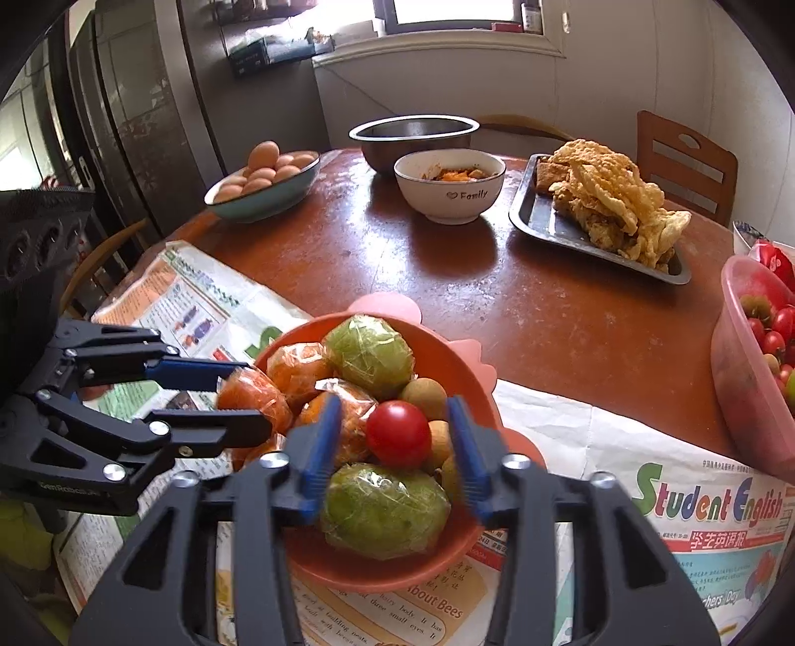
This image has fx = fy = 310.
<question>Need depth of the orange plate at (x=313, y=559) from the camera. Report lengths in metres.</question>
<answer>approximately 0.103 m</answer>
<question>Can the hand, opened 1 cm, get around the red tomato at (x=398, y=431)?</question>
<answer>no</answer>
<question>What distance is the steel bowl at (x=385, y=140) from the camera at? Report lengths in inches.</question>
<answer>approximately 12.8 in</answer>
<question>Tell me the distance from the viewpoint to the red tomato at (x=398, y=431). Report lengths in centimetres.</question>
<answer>approximately 11.6 cm</answer>
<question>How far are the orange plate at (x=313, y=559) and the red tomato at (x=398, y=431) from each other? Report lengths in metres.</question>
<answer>approximately 0.074 m</answer>
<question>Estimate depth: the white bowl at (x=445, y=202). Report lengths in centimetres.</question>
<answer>approximately 26.0 cm</answer>
